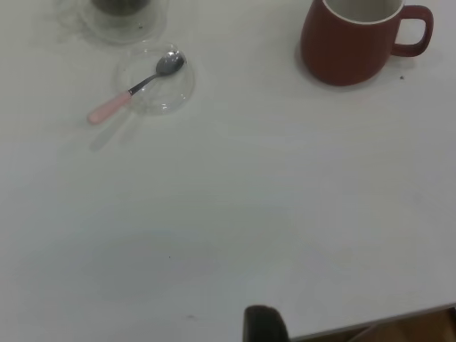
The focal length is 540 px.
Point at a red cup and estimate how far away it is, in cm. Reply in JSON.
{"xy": [349, 44], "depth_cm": 52.2}
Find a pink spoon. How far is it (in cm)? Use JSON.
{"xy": [128, 93], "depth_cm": 58.0}
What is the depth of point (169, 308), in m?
0.484
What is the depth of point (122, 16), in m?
0.584
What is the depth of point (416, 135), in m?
0.553
